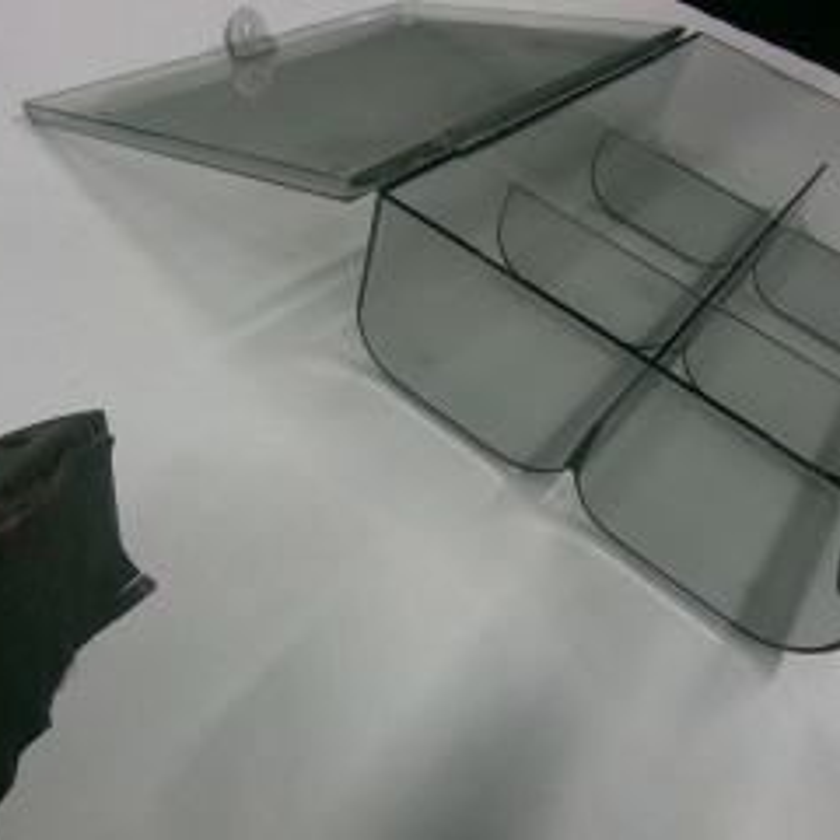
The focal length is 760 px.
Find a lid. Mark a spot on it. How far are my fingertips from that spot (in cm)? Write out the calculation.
Where the fingertips would meet: pixel (474, 471), depth ~ 11.4 cm
Lid: pixel (323, 110), depth ~ 26.0 cm
Forward = object depth - fingertip depth = 26.0 - 11.4 = 14.6 cm
Right of the fingertips ~ -3.9 cm
Down from the fingertips ~ -11.4 cm
Distance = sqrt(forward**2 + right**2 + down**2) = sqrt(14.6**2 + (-3.9)**2 + (-11.4)**2) = 18.9 cm
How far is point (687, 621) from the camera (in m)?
0.15
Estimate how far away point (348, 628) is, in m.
0.14
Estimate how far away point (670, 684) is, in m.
0.14
